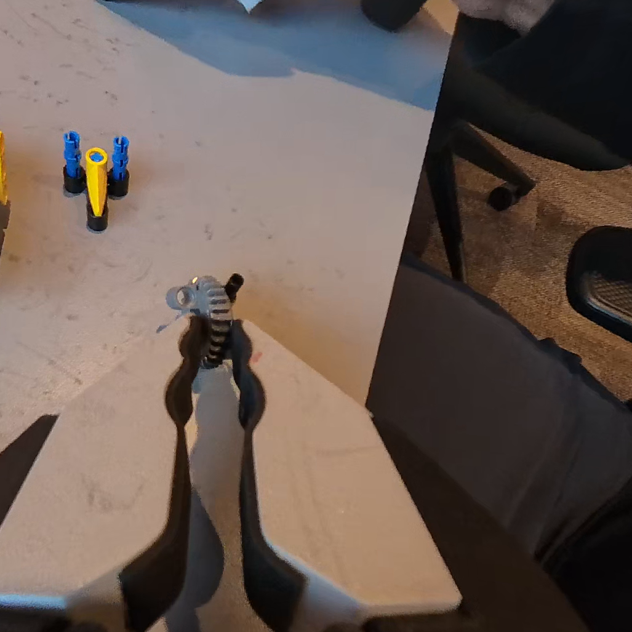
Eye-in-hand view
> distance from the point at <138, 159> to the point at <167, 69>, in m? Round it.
0.05
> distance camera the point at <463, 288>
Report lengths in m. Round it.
0.38
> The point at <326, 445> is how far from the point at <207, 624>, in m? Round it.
0.08
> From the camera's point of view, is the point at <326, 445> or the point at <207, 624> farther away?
point at <207, 624>
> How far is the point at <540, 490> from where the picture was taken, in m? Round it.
0.30
